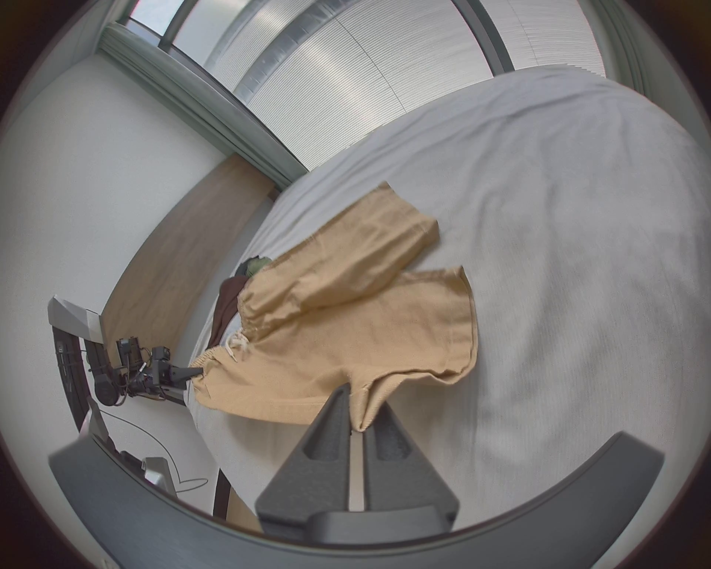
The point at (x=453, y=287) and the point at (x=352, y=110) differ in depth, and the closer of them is the point at (x=453, y=287).
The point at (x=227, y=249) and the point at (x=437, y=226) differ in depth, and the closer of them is the point at (x=437, y=226).
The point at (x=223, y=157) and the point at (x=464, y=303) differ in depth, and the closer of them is the point at (x=464, y=303).
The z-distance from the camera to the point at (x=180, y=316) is 70.5cm.
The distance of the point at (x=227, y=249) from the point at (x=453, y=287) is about 114.4cm.
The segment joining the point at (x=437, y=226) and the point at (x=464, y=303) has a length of 10.8cm.
